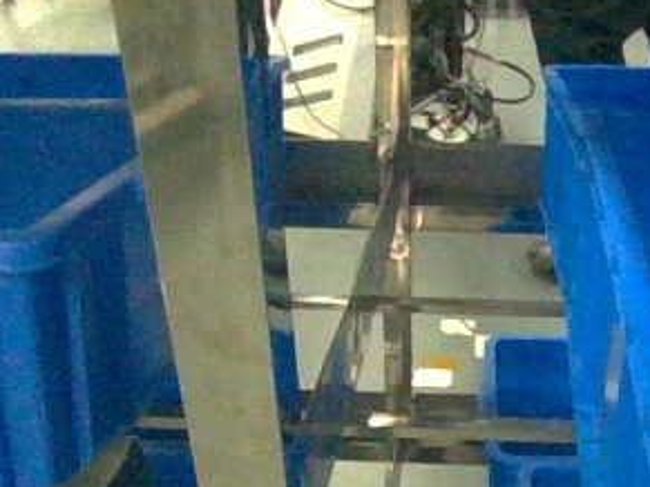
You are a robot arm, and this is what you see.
pixel x=41, y=251 depth (from camera): 442 mm
pixel x=182, y=16 depth (from camera): 275 mm
pixel x=584, y=376 depth (from camera): 496 mm
pixel x=631, y=363 depth (from camera): 319 mm
pixel x=106, y=208 depth (from camera): 503 mm
pixel x=213, y=264 depth (from camera): 317 mm
depth of pixel x=242, y=476: 367 mm
